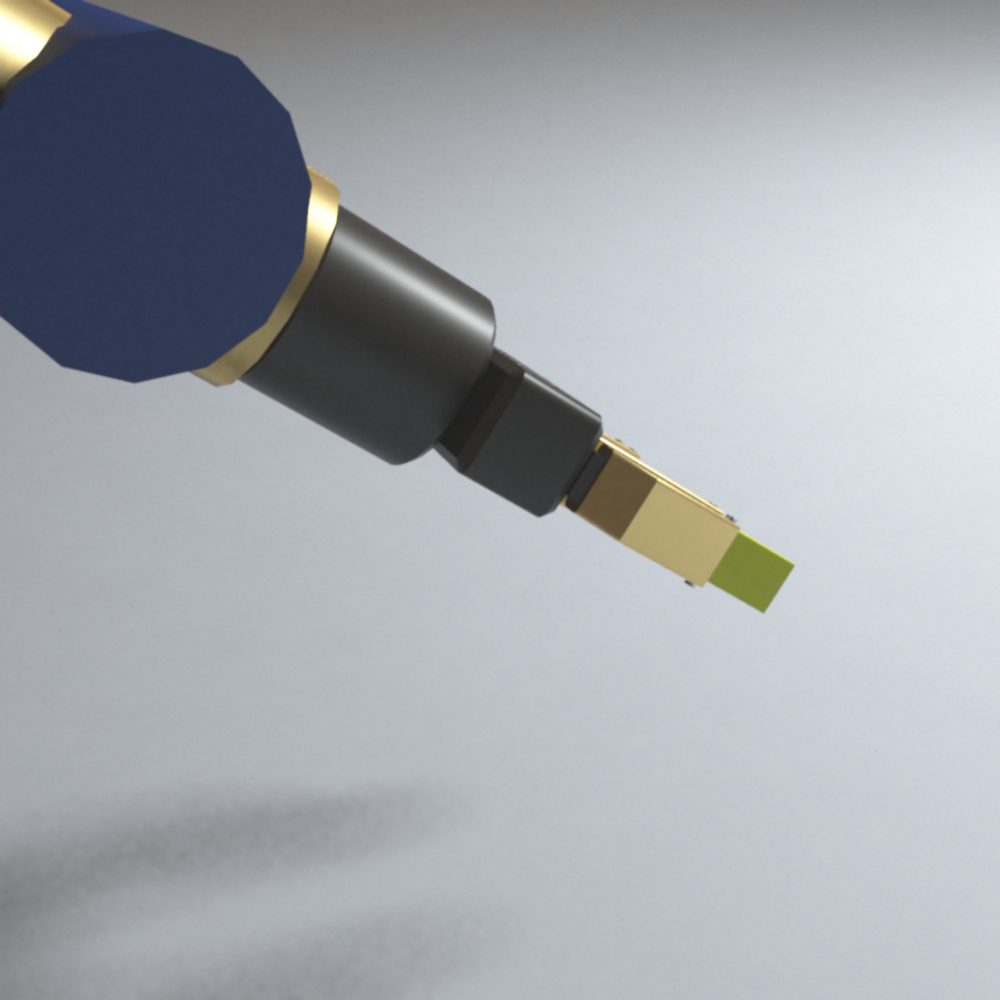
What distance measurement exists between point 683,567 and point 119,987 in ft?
0.840

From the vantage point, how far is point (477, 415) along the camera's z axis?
1.739ft

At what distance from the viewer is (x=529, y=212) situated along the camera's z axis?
154.1 centimetres

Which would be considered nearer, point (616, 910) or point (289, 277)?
point (289, 277)

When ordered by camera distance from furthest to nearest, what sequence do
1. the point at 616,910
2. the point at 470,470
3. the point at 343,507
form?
1. the point at 343,507
2. the point at 616,910
3. the point at 470,470

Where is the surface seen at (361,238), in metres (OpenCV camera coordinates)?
(-0.046, -0.088, 0.525)

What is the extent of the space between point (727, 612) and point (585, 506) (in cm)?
28.6

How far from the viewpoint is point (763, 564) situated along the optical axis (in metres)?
0.586

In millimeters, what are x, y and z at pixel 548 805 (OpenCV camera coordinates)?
(21, 130, 665)

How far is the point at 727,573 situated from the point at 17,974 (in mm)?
302

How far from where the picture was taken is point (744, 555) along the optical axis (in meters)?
0.581

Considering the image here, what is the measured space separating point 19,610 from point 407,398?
15.24 inches

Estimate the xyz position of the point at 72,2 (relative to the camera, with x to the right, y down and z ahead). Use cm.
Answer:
(-13.9, -16.1, 50.8)

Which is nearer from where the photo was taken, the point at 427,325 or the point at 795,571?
the point at 427,325

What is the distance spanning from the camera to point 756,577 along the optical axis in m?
0.586

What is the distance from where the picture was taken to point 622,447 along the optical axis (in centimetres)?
63.9

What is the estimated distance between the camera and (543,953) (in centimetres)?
58.2

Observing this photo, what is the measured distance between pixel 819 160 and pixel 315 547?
101.1 cm

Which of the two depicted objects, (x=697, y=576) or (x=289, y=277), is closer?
(x=289, y=277)

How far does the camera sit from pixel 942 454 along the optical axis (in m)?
0.985

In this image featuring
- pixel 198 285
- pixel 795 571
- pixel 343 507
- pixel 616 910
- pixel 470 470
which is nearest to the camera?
pixel 198 285

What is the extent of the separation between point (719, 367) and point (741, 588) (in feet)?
1.868

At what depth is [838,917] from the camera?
0.596m
